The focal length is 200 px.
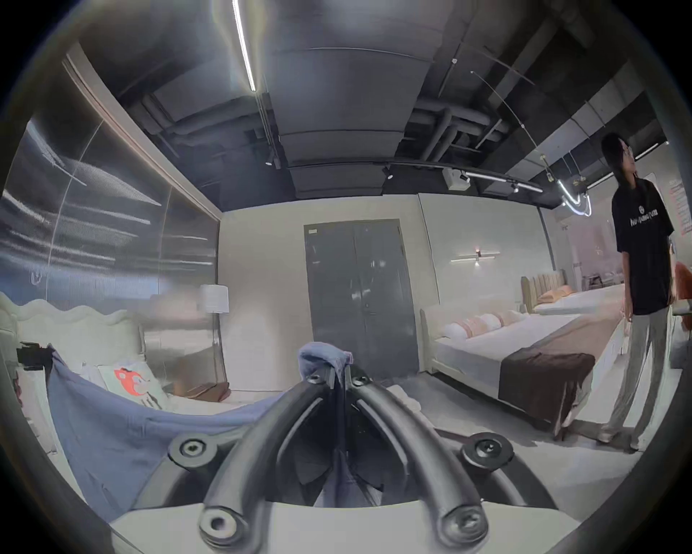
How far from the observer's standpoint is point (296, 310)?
2694 mm

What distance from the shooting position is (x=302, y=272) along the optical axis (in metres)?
2.789

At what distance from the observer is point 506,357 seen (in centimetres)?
121.5

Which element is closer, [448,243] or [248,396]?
[248,396]

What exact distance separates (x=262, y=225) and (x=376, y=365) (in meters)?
2.624

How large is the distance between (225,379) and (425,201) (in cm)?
412.6

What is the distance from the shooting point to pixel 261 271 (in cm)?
274.0

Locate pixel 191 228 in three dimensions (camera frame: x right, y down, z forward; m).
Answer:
(-1.963, -0.626, 2.078)

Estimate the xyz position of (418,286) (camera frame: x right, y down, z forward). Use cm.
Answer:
(106.7, 12.4, 288.0)

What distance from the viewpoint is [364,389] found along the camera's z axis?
3.13 inches

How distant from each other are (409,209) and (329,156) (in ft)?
5.158

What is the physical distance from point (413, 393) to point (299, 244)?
2467 millimetres

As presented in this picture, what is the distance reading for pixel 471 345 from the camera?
1.848 m

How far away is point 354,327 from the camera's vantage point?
107.25 inches

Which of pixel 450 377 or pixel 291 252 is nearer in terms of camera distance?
pixel 450 377

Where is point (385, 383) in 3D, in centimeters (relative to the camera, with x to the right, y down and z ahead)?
(54.3, 144.5, 253.8)

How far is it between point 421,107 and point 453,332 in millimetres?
3045

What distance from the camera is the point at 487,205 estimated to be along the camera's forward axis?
10.567ft

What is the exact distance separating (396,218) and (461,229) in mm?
1173

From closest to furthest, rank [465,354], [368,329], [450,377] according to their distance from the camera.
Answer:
1. [465,354]
2. [450,377]
3. [368,329]

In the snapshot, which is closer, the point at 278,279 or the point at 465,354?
the point at 465,354

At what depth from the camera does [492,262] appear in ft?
9.903

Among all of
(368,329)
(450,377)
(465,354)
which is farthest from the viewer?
(368,329)
